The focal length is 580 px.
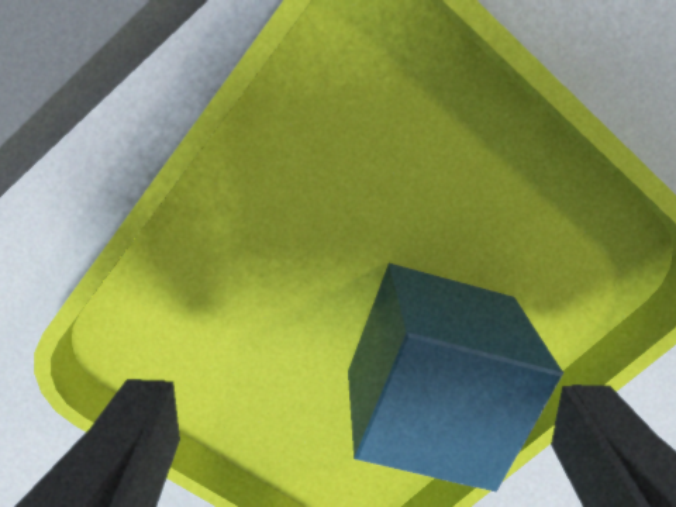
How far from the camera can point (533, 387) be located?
14.2 centimetres

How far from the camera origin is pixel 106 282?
17.2 centimetres

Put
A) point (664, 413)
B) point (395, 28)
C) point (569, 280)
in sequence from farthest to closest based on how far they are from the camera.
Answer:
1. point (664, 413)
2. point (569, 280)
3. point (395, 28)

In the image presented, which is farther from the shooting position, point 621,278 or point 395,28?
point 621,278

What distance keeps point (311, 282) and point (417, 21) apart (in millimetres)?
78

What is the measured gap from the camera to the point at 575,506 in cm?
21.7

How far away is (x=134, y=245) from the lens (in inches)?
6.59

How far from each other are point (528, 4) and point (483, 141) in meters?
0.035

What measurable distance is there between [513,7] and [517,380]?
0.093m

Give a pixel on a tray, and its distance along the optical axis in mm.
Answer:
(324, 224), 166 mm

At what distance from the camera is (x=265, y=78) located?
0.149 m

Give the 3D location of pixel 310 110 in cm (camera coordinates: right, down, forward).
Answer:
(-0.7, -3.8, 15.3)

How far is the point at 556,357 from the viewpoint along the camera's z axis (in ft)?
0.613

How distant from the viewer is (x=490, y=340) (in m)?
0.145

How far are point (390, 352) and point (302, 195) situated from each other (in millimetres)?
51

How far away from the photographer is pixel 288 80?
0.491 ft

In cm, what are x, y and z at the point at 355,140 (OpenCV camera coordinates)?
(0.5, -3.1, 15.7)
